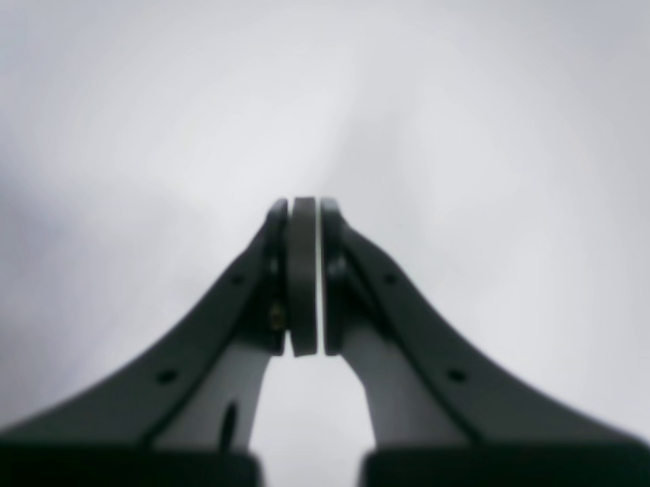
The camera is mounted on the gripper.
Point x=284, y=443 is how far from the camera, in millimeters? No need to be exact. About 214 millimeters
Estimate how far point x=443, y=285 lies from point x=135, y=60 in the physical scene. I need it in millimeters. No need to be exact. About 267 millimeters
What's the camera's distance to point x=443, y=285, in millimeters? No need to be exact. About 258 millimeters
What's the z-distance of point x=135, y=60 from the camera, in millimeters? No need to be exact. About 257 millimeters
